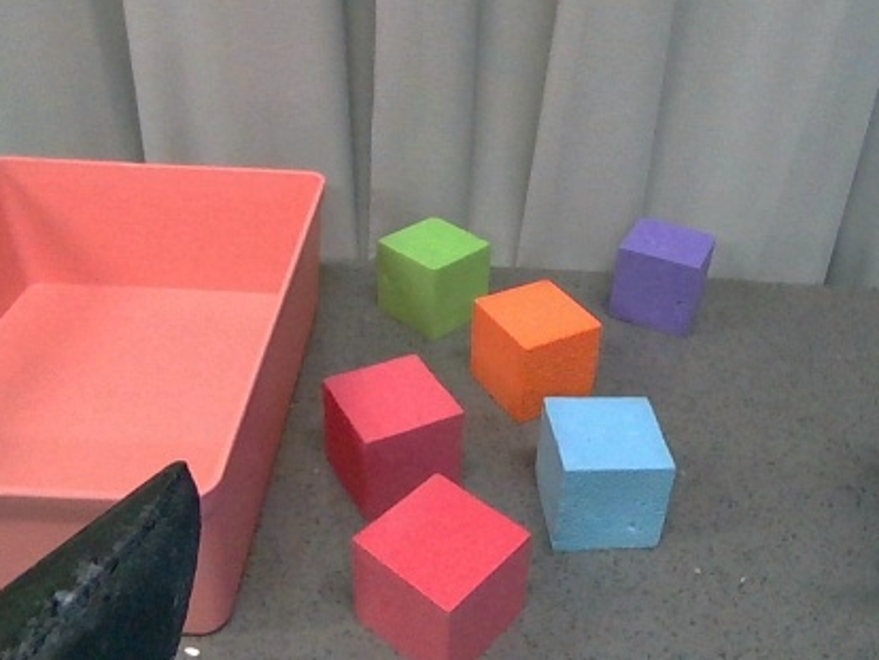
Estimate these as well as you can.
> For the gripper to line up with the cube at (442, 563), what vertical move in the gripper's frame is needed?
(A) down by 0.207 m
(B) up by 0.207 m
(A)
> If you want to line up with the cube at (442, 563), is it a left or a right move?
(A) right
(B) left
(B)
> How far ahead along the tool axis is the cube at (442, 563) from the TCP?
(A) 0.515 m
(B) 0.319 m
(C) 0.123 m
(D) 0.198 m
(D)
